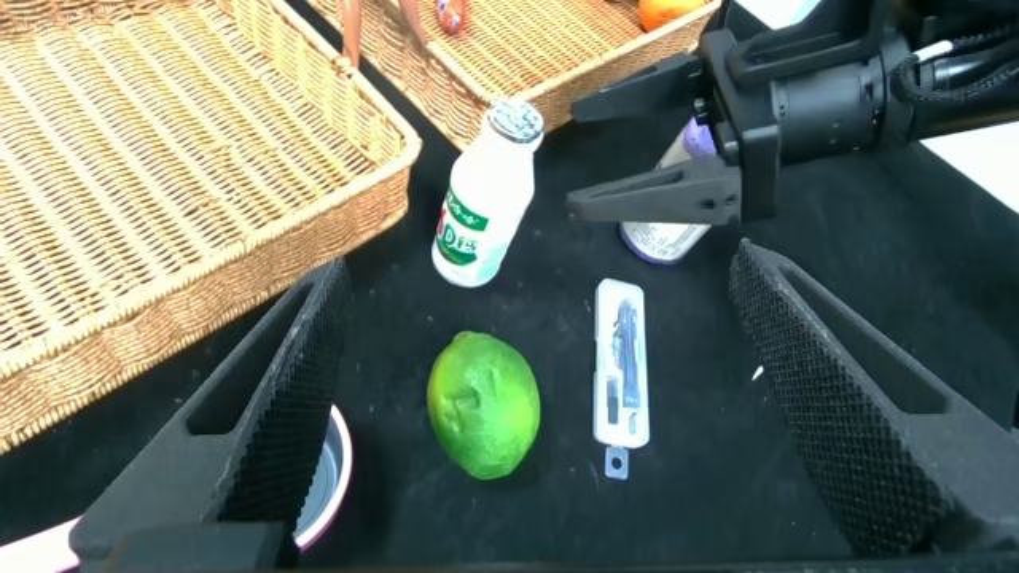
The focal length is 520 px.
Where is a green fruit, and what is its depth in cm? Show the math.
Pixel: (483, 387)
Opposite edges: (437, 361), (529, 445)
Span in pixels = √((529 − 437)² + (445 − 361)²) = 125 px
Physical span ≈ 6.9 cm
Distance from the camera = focal length × physical span / span in pixels = 520 × 6.9 / 125 = 28.7 cm
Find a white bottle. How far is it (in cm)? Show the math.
Pixel: (489, 193)
Opposite edges: (451, 183), (527, 203)
Span in pixels = √((527 − 451)² + (203 − 183)²) = 79 px
Physical span ≈ 4.6 cm
Distance from the camera = focal length × physical span / span in pixels = 520 × 4.6 / 79 = 30.3 cm
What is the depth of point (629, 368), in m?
0.370
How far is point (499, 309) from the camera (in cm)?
37.9
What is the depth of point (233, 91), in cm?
40.8
